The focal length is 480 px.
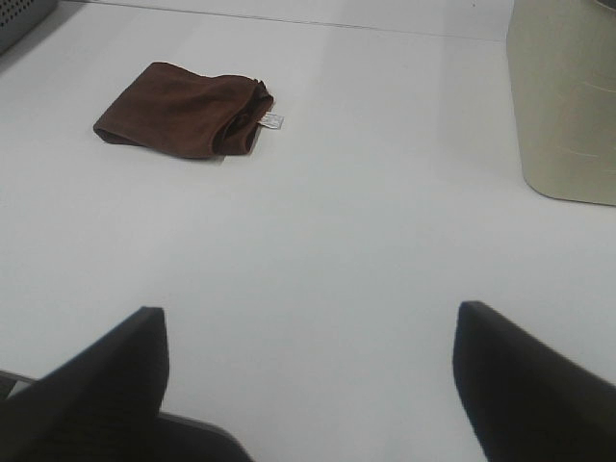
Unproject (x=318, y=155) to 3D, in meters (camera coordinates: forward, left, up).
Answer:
(0.540, -0.011, 0.066)

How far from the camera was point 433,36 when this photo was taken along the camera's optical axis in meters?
0.702

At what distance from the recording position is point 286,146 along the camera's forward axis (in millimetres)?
551

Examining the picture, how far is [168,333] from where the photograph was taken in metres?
0.402

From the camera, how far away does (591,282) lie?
42.3 centimetres

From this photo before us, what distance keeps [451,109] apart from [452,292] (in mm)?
265

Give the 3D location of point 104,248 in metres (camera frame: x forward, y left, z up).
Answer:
(0.461, 0.194, -0.033)

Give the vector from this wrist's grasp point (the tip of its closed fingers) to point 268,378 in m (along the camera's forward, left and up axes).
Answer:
(0.253, 0.031, -0.096)

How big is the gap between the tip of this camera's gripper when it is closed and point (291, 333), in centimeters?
28.6

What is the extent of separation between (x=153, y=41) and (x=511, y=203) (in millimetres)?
540

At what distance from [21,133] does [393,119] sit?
1.451ft

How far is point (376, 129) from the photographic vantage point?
0.568 m

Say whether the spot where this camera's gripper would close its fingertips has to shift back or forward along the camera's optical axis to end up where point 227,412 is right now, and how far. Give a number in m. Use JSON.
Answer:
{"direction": "forward", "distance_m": 0.238}

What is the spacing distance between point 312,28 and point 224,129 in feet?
0.885

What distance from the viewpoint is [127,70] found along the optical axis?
659mm

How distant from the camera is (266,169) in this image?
0.527 meters

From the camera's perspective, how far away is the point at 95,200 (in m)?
0.502

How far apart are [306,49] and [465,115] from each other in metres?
0.247

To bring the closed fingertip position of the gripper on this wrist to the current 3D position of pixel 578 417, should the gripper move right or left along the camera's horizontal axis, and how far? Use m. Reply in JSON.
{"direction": "right", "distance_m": 0.039}

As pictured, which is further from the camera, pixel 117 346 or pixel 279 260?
pixel 279 260

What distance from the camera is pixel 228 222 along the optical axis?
1.569 ft

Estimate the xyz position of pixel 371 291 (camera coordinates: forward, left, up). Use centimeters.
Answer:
(42.2, -5.5, -6.7)

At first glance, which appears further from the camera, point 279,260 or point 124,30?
point 124,30

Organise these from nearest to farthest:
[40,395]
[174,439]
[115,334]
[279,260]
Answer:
[40,395] < [115,334] < [174,439] < [279,260]

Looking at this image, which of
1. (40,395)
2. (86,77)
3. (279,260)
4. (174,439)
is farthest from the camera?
(86,77)

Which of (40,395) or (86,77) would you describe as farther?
(86,77)

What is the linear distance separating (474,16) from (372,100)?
0.881 ft
